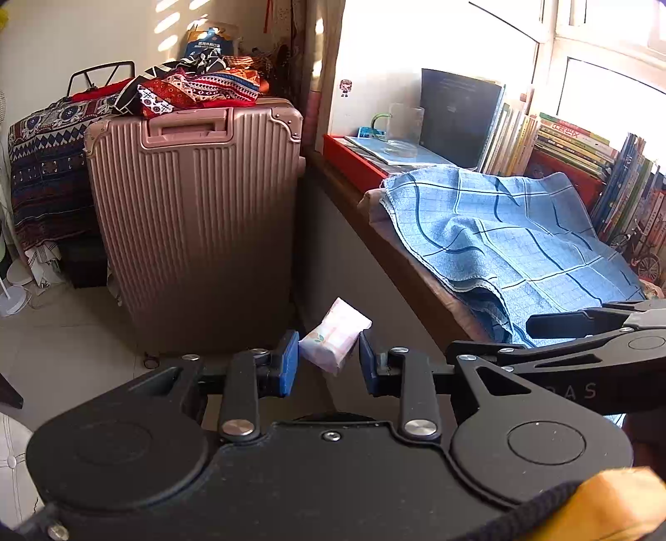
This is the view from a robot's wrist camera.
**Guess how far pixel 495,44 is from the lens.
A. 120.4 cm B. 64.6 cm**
B

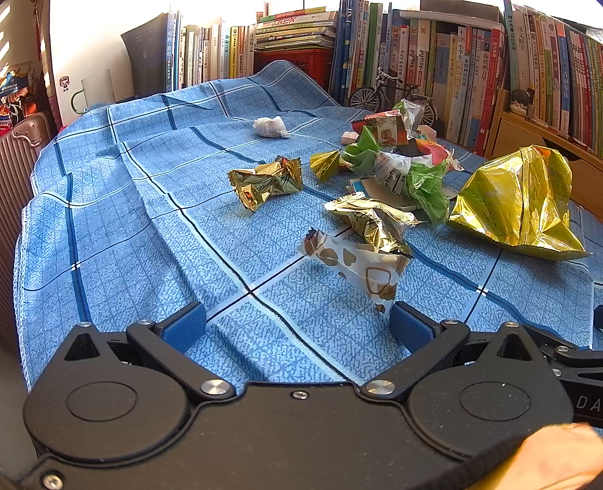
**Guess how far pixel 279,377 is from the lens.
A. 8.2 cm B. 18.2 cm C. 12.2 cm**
C

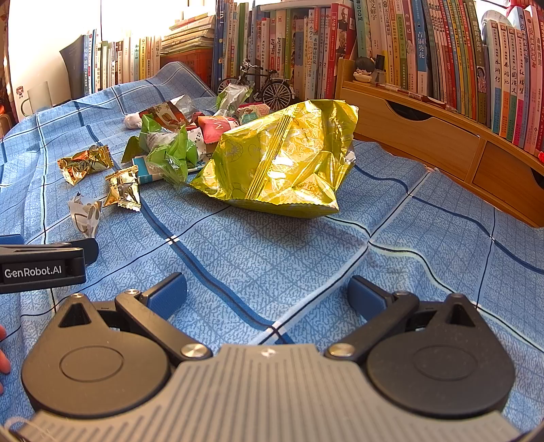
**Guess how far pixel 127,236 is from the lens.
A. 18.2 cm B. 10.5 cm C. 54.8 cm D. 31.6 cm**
A

